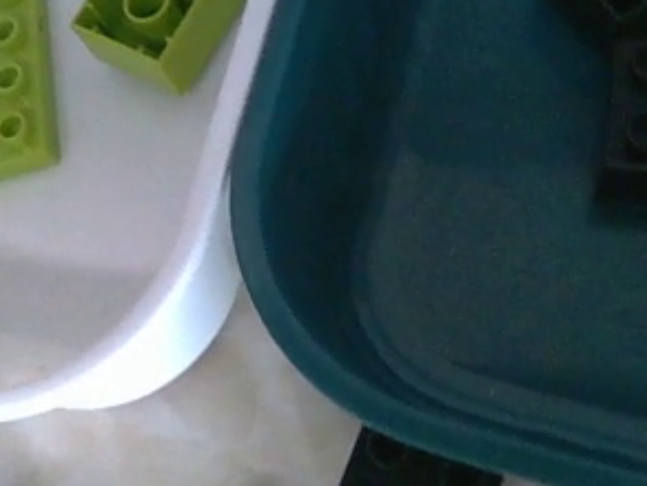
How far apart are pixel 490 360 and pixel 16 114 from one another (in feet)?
0.471

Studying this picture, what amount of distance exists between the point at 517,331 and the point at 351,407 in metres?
0.073

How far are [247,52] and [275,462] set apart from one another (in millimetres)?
100

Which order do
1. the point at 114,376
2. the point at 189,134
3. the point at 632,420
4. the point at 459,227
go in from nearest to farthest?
the point at 114,376 → the point at 632,420 → the point at 459,227 → the point at 189,134

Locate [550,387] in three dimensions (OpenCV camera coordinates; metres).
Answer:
(0.051, 0.033, 0.206)

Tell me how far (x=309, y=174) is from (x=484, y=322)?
0.186ft

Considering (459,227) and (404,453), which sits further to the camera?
(459,227)

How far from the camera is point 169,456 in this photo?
219 millimetres

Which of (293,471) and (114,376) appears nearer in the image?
(114,376)

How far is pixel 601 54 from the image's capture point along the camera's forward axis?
227mm

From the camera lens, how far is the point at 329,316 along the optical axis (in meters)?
0.196

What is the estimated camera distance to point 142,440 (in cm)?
22.1

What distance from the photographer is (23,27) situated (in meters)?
0.251

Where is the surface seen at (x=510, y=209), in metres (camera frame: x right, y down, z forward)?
(0.044, -0.008, 0.221)

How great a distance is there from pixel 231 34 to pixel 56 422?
0.118 meters

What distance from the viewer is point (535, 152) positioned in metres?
0.225

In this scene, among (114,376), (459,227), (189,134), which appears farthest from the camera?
(189,134)

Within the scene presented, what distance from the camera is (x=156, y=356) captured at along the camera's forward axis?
7.16 inches

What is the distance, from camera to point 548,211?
0.719 feet

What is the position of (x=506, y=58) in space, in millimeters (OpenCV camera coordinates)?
(45, -46, 234)

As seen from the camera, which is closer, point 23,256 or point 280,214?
point 280,214

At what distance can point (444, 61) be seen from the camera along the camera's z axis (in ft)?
0.774

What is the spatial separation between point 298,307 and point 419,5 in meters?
0.109
